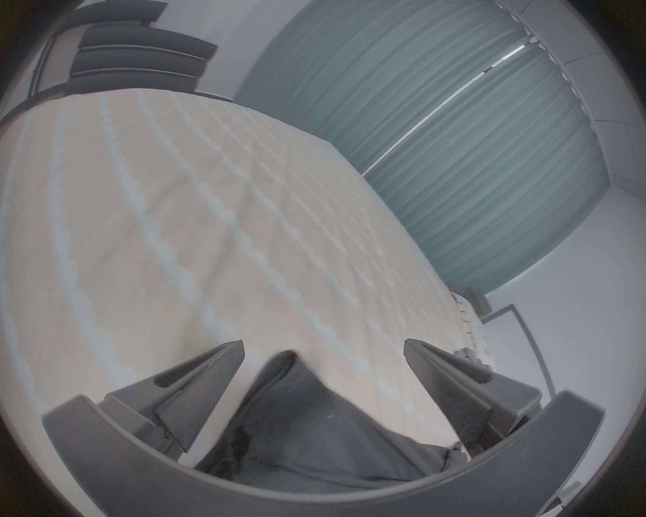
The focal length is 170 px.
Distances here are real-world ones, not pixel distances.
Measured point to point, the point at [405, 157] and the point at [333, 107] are 74.6 centimetres apart.
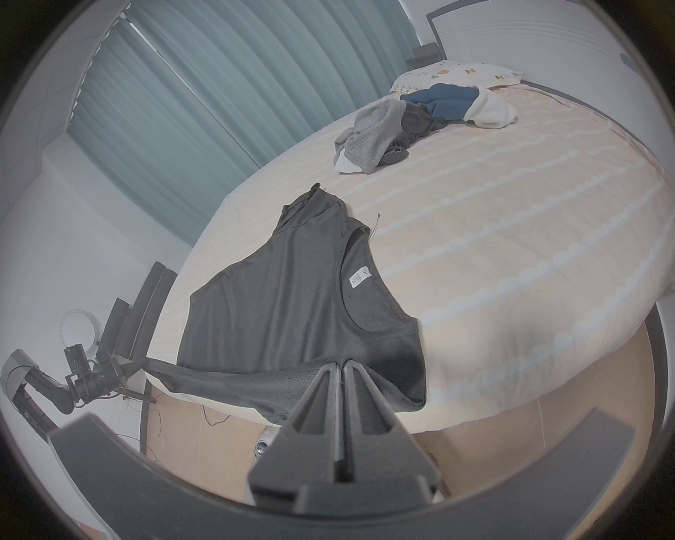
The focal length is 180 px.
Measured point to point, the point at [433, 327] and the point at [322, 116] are 169.6 centimetres apart.
